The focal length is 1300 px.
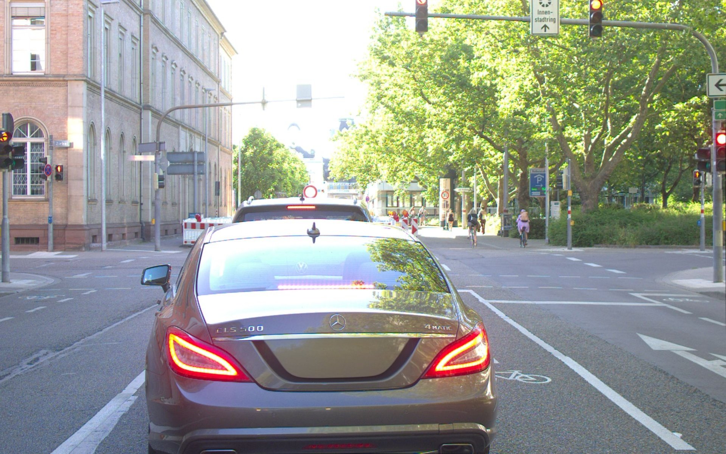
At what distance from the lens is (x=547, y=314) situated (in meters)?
19.2

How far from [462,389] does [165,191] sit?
54.4 metres

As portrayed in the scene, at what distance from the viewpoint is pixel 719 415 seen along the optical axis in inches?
387

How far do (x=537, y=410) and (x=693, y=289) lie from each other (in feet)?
55.5

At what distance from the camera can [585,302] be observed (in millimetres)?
21408

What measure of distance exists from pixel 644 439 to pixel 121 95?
42.8 metres

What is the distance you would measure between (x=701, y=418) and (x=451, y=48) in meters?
61.9

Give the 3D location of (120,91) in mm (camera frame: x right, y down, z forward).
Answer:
(-9106, -4925, 49125)

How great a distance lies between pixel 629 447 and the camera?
27.3ft

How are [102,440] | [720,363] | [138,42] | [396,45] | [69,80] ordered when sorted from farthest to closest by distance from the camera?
[396,45]
[138,42]
[69,80]
[720,363]
[102,440]

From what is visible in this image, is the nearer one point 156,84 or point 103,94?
point 103,94

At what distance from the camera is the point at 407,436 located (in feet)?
20.0

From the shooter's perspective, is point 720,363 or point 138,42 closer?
point 720,363

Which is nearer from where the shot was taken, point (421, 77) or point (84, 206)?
point (84, 206)

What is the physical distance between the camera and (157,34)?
57.1 metres

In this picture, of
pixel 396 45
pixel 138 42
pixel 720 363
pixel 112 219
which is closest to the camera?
pixel 720 363

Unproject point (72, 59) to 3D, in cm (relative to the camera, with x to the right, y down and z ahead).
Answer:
(-996, -557, 4481)

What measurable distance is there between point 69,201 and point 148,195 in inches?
454

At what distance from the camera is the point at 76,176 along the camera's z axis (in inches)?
1762

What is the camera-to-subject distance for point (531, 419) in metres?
9.43

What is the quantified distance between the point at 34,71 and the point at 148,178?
1200 cm

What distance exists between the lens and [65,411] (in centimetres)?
994

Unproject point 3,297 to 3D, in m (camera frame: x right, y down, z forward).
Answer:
(-6.33, 1.32, 22.98)
